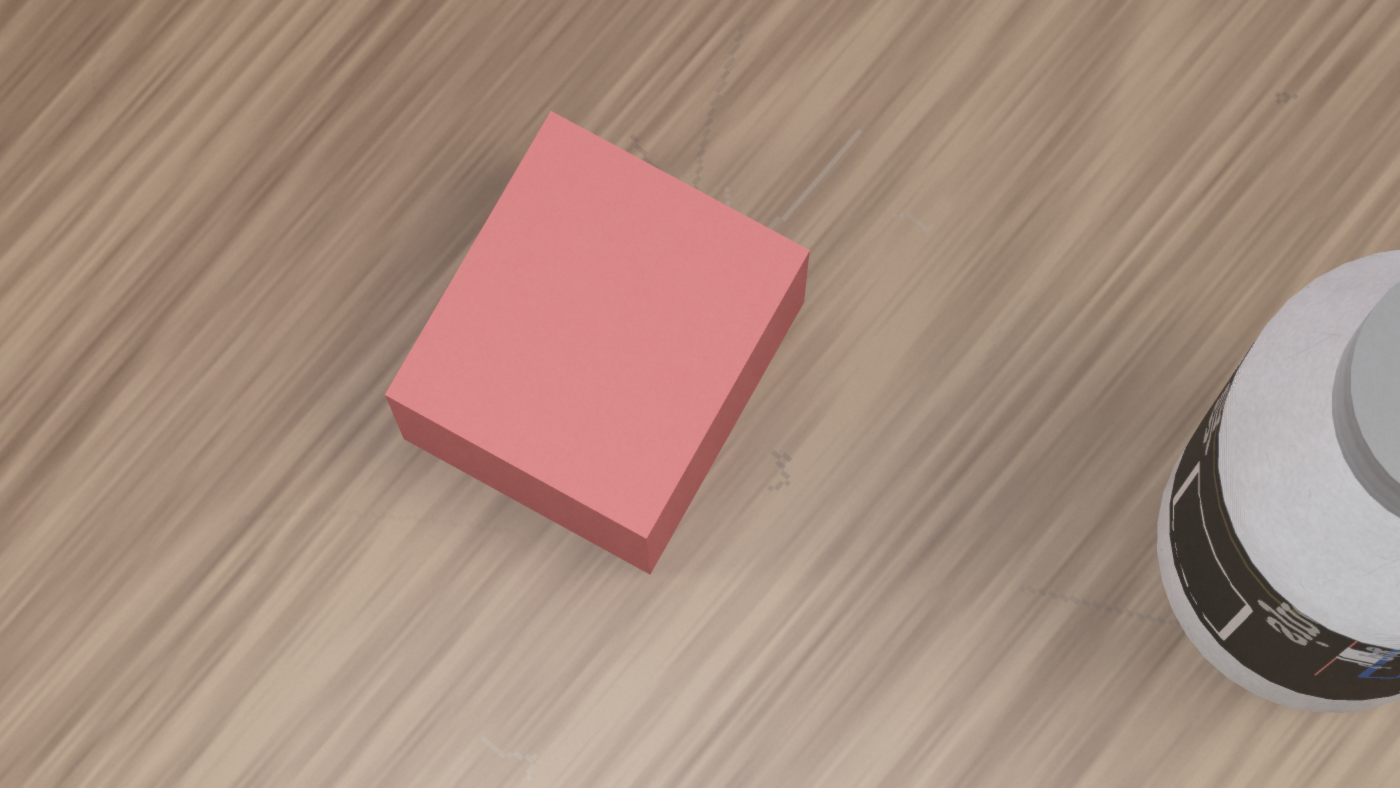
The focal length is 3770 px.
width across the block	4 cm
the block z distance from camera	50 cm
